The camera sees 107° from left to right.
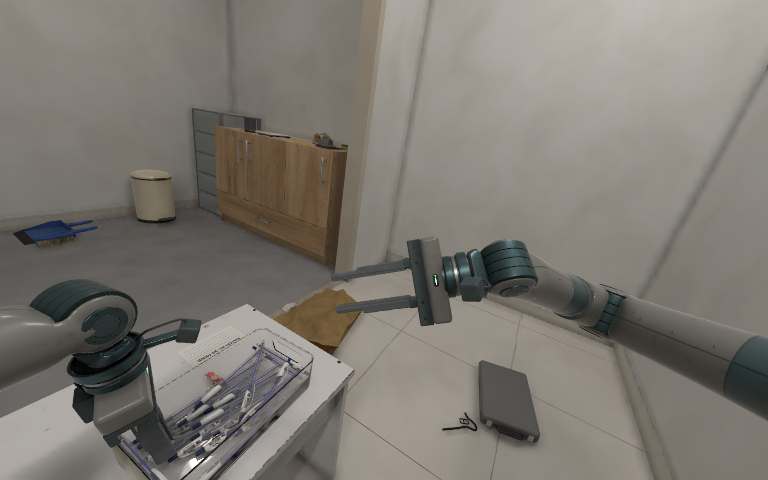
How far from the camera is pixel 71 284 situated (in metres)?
0.313

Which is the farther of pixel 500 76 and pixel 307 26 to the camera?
pixel 307 26

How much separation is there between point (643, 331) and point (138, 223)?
2.886 m

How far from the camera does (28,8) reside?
1.609m

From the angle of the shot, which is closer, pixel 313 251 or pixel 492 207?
pixel 492 207

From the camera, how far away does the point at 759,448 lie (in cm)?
65.9

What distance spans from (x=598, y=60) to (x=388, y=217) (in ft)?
4.625

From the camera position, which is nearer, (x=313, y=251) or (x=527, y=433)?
(x=527, y=433)

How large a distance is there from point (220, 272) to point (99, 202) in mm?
1294

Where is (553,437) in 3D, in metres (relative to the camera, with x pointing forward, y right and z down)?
(1.029, 0.613, 0.714)

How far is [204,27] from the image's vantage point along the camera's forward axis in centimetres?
235.1

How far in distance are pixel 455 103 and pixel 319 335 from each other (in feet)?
4.985

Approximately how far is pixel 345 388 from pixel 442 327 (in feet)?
3.143

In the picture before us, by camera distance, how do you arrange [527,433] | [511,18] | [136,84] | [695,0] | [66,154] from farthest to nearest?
[136,84] → [66,154] → [511,18] → [695,0] → [527,433]

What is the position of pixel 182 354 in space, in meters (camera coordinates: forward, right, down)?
(0.633, -0.448, 0.255)

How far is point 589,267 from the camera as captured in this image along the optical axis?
1581 mm

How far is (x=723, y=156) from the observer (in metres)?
1.204

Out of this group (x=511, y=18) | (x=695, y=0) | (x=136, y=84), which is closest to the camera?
(x=695, y=0)

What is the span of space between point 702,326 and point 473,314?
4.442ft

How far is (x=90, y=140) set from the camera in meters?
1.980

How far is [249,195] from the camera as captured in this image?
219.2 centimetres

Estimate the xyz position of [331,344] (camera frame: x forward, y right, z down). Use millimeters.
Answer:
(1193, -220, 438)

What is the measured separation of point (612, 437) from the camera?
1067mm
